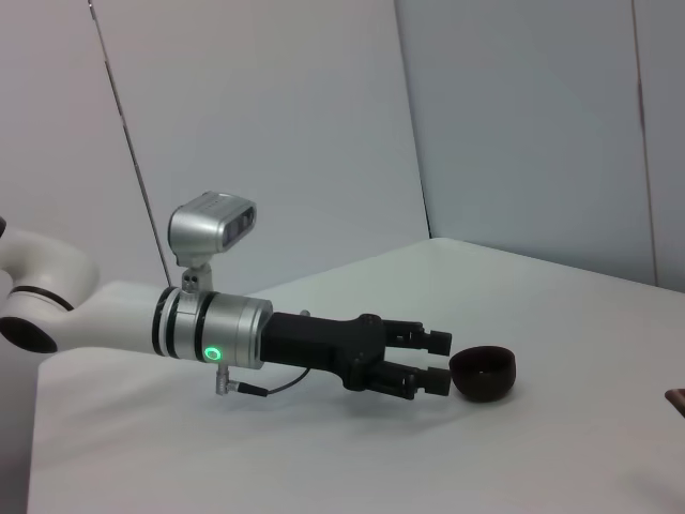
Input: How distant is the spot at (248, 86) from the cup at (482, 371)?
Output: About 521 millimetres
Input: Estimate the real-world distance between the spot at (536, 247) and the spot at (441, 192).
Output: About 195 millimetres
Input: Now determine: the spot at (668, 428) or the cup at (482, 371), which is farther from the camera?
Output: The cup at (482, 371)
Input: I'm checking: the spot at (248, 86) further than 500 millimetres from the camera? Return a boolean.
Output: True
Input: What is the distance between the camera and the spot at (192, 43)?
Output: About 821 millimetres
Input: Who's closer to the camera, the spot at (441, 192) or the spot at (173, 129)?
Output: The spot at (173, 129)
